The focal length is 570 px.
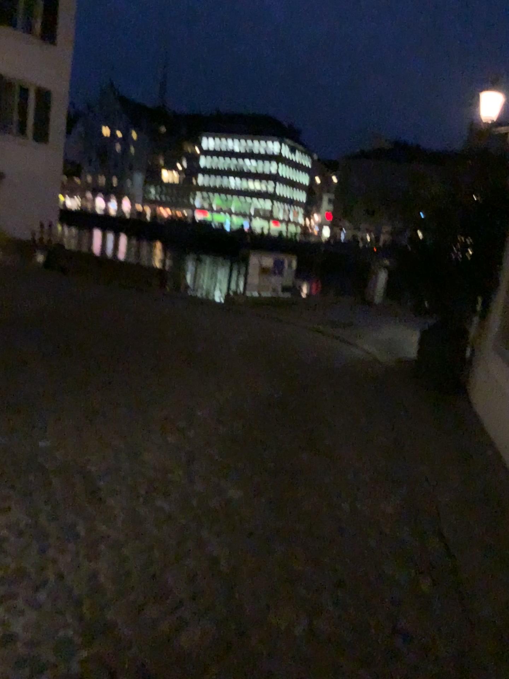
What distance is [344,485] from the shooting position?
346 centimetres

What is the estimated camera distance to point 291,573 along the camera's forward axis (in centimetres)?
241

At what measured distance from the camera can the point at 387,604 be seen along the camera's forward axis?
229 centimetres

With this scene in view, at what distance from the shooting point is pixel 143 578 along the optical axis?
2.20 metres

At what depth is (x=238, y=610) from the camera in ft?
6.88

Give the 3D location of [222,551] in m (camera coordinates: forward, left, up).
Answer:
(2.48, 0.14, -0.96)

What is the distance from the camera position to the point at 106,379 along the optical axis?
4996mm

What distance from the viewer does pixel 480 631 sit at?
2227 millimetres

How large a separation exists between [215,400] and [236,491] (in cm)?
180

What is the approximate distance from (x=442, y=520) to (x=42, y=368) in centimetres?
350

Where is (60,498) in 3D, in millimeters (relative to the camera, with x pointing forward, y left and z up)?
(2734, 929, -803)

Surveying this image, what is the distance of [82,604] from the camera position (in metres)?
2.00

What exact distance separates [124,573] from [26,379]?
9.08ft

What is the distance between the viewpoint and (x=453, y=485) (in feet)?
12.2

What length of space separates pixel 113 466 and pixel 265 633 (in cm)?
149

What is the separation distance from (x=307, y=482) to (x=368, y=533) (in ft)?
1.96

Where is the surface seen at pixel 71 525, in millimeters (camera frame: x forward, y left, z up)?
(2508, 805, -854)
